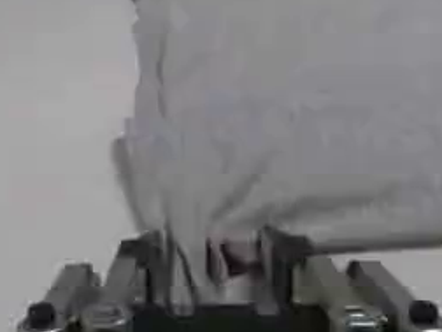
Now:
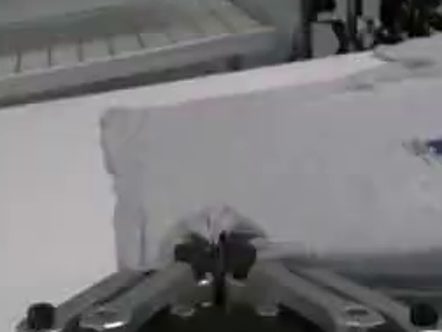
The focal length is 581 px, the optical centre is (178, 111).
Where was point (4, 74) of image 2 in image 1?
out of view
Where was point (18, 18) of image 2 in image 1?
out of view
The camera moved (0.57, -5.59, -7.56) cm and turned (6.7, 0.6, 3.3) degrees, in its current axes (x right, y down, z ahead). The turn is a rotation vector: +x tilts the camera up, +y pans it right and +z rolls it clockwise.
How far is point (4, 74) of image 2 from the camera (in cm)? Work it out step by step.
Same point in image 1: out of view, so can't triangulate
Depth ≈ 105.9 cm
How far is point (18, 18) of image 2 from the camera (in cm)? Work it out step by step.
Same point in image 1: out of view, so can't triangulate
Depth ≈ 135.0 cm
